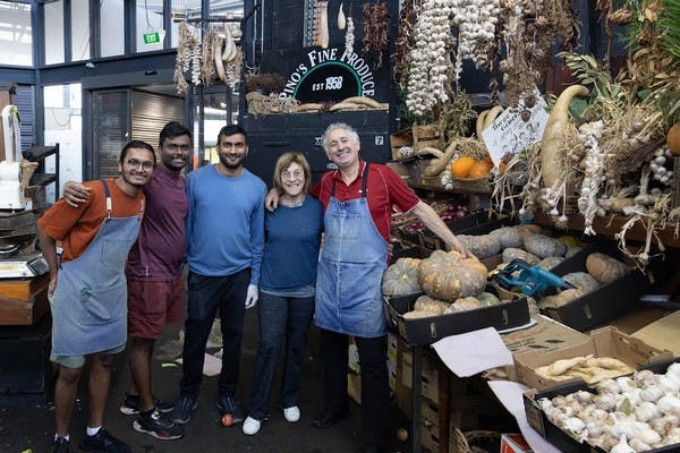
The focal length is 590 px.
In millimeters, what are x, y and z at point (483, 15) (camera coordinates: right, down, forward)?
(848, -1250, 3471)

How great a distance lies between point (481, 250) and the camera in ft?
12.9

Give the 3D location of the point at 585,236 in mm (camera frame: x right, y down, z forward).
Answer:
(1598, 63, 3824)

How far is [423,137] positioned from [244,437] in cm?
299

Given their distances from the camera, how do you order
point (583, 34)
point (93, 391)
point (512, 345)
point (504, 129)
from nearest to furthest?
point (512, 345) < point (93, 391) < point (504, 129) < point (583, 34)

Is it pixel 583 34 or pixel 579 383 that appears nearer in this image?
pixel 579 383

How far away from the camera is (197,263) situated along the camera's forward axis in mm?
3592

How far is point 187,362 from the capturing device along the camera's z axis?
374cm

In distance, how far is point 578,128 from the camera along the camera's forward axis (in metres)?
3.23

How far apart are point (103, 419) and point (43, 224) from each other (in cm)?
150

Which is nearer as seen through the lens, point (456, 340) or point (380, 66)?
point (456, 340)

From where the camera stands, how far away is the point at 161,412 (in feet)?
12.4

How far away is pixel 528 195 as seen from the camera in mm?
3361

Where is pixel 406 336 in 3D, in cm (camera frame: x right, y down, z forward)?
(31, 52, 275)

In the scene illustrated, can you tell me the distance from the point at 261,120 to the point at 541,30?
4.15m

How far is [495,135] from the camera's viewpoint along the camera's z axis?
4.00m

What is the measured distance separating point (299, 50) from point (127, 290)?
4581mm

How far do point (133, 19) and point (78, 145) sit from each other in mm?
3064

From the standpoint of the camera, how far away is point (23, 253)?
14.3 feet

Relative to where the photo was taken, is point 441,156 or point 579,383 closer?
point 579,383

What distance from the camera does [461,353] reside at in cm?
262

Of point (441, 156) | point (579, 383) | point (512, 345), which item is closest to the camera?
point (579, 383)

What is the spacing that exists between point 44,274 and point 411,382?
2.81 metres
